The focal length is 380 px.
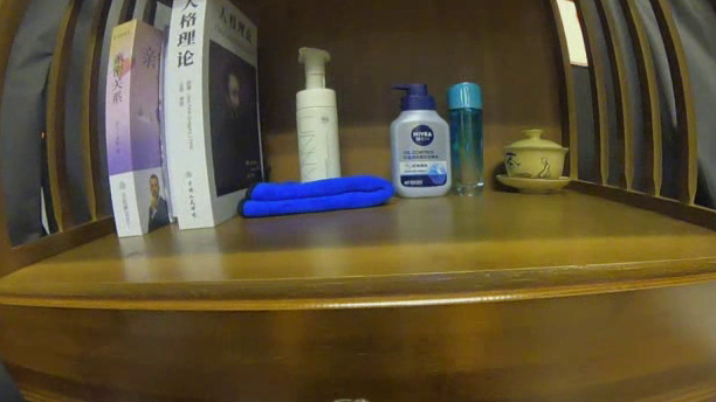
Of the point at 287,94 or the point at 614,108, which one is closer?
the point at 614,108

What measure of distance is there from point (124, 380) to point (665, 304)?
28.2 centimetres

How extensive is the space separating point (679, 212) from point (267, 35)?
1.753 feet

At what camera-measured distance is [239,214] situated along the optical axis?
0.34 meters

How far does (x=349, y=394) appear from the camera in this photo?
0.484ft

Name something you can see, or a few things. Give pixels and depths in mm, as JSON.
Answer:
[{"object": "countertop", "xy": [383, 250], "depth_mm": 194}, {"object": "folded blue cloth", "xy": [315, 195], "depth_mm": 349}, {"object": "blue-capped pump bottle", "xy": [419, 146], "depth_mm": 386}, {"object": "saucer", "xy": [535, 185], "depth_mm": 394}, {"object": "white pump bottle", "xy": [318, 120], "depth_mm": 399}, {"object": "teal bottle", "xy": [463, 133], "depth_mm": 393}]

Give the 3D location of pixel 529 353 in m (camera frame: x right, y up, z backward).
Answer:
(0.075, -0.073, -0.142)

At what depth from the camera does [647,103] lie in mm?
276

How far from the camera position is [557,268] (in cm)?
14.8

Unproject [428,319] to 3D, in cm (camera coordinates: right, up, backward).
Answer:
(2.8, -5.4, -14.4)

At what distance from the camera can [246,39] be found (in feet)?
1.33

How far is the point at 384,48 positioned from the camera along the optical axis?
48.1 centimetres

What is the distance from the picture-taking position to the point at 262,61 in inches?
19.24

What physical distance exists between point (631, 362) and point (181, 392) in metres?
0.23

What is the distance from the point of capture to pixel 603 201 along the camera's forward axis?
34.2cm

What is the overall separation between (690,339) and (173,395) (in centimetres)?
27.7

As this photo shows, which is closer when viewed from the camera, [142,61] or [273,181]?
[142,61]

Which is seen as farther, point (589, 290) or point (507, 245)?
point (507, 245)
